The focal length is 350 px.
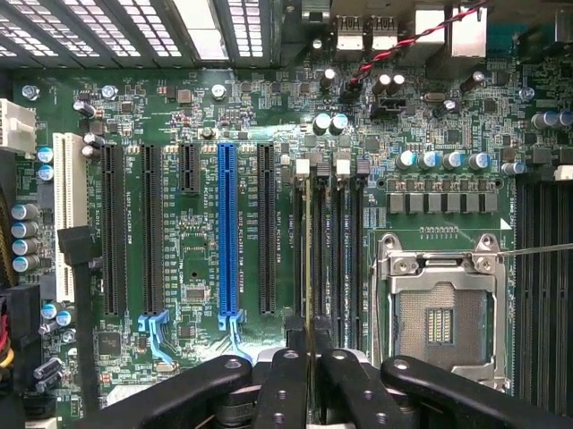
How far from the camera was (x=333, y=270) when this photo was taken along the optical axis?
190 mm

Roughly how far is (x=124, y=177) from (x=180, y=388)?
135mm

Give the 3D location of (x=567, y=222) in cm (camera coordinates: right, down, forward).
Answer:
(15.6, 0.2, 19.3)

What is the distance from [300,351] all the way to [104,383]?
0.14 metres

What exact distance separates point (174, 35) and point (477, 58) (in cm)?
14.2

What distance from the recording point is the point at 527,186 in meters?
0.19

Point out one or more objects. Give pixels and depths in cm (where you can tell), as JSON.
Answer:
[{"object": "ram", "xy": [310, 260]}, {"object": "empty CPU socket", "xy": [438, 314], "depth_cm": 19.3}]

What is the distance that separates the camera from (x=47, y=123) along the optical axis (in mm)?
187

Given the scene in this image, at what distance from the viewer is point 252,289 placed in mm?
193

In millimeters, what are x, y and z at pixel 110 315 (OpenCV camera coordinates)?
(-90, 50, 181)

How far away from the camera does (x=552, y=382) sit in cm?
19.5

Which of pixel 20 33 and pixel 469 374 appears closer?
pixel 20 33

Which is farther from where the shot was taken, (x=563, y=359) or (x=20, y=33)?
(x=563, y=359)

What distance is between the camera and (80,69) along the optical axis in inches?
7.37

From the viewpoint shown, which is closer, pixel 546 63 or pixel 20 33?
pixel 20 33

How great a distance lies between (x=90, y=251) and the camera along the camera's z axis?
173 millimetres

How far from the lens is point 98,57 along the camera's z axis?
176mm

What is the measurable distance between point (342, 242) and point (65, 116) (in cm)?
16.4
